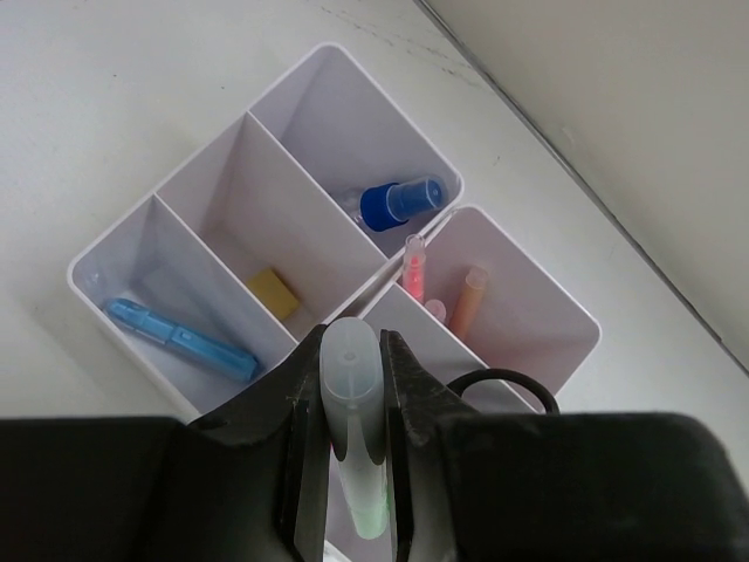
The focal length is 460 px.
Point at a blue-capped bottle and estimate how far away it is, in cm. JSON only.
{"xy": [398, 204], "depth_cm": 22.2}
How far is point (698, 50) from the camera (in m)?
0.358
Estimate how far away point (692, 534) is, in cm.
2.9
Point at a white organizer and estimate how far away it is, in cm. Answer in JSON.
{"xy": [516, 251], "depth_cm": 21.7}
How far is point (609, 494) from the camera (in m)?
0.031
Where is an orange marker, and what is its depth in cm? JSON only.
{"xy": [468, 299], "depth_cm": 24.0}
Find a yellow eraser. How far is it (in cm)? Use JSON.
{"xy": [273, 292], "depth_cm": 28.4}
